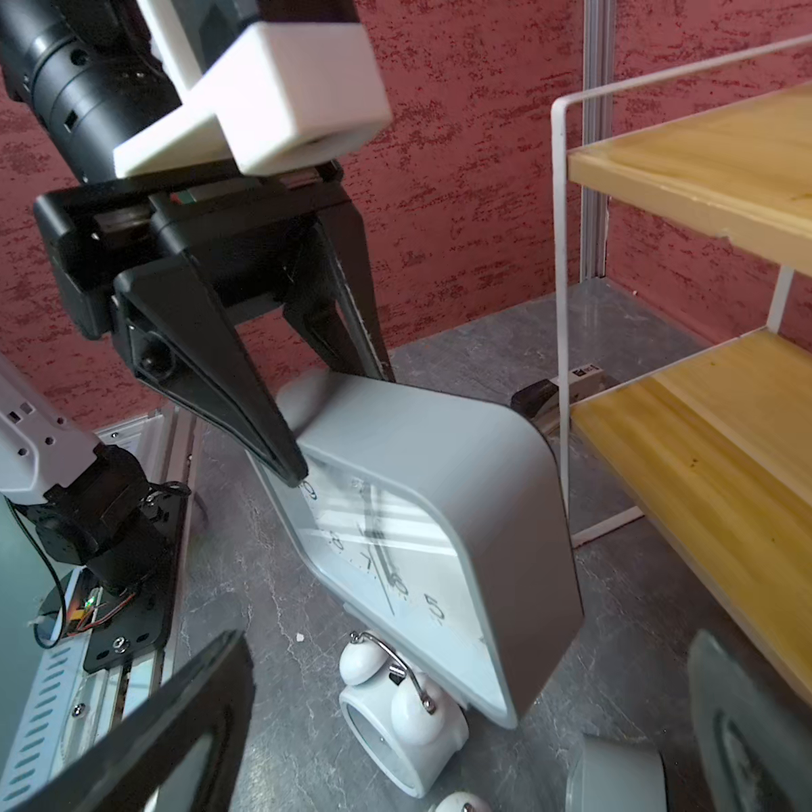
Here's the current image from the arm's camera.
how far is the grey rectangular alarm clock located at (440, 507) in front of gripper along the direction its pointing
0.028 m
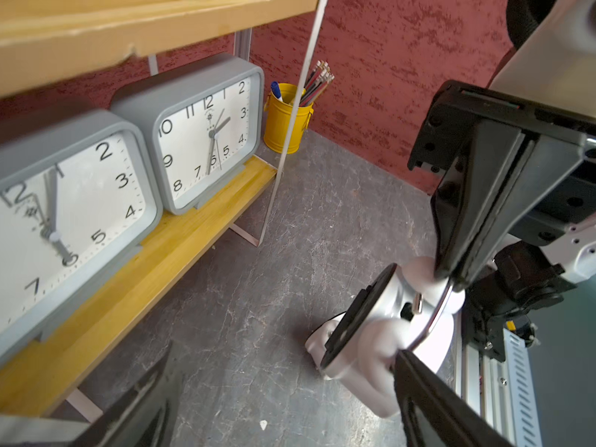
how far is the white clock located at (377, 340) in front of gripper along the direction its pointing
0.024 m
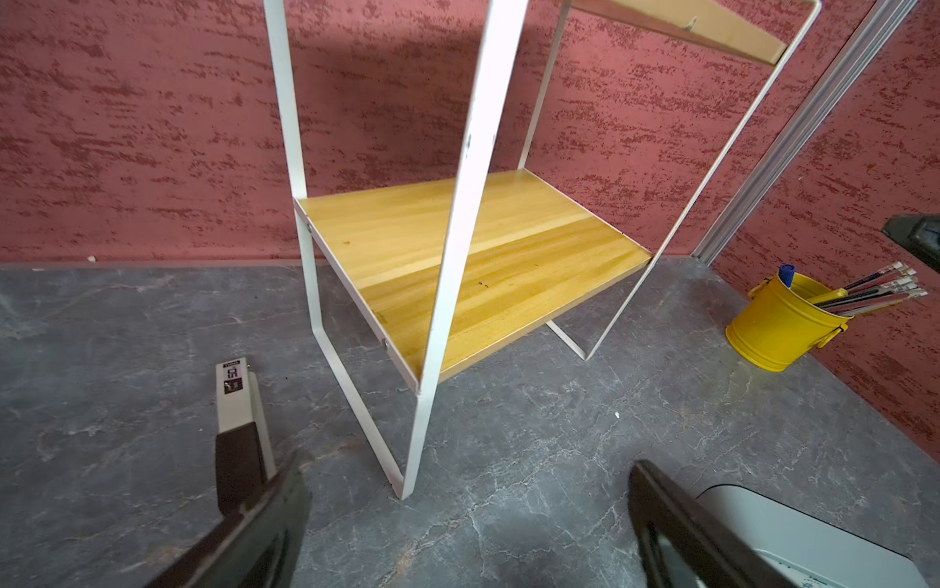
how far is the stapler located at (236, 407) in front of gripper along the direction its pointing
0.134 m
